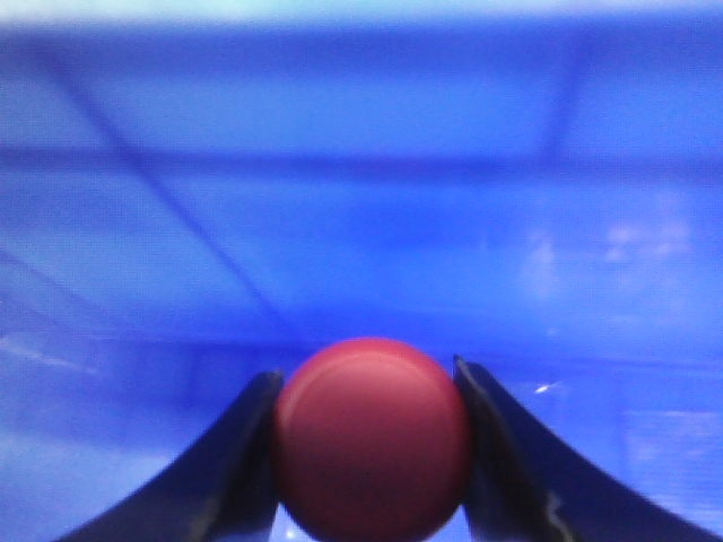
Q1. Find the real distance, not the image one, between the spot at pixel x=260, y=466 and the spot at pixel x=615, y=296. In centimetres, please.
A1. 8.7 centimetres

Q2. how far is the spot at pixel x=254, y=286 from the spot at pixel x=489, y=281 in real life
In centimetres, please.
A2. 6.0 centimetres

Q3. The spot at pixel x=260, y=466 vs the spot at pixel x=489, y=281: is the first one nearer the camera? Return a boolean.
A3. true

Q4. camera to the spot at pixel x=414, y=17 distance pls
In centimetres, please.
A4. 6.2 centimetres

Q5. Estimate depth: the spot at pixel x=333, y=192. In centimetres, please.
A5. 9.6 centimetres

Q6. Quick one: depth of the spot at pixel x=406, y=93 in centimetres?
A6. 7.2 centimetres

